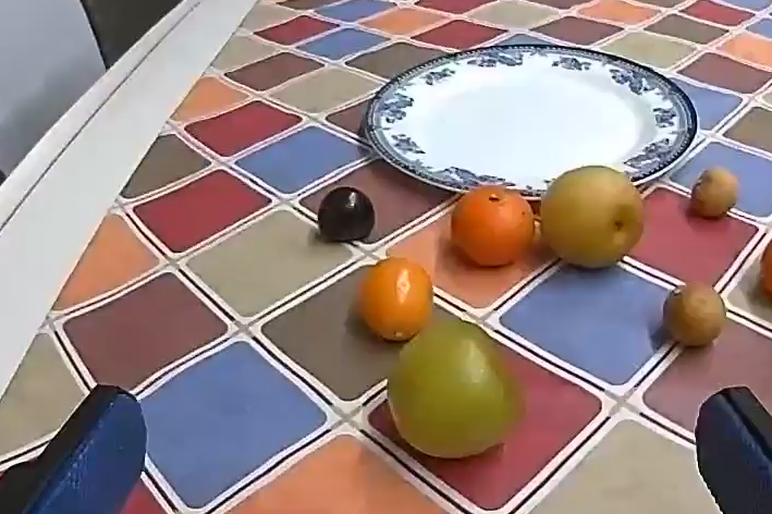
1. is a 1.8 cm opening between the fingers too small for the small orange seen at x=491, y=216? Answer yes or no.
yes
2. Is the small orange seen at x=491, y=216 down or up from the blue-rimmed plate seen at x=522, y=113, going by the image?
down
